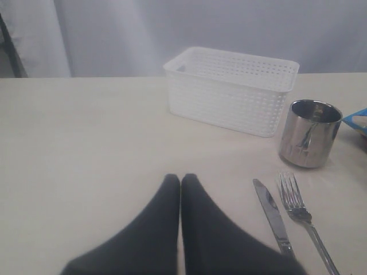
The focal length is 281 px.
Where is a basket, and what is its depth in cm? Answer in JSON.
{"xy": [229, 88], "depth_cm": 44.7}
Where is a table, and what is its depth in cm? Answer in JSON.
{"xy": [86, 143], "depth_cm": 45.8}
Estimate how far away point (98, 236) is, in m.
0.315
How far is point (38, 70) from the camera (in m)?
0.771
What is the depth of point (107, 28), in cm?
75.5
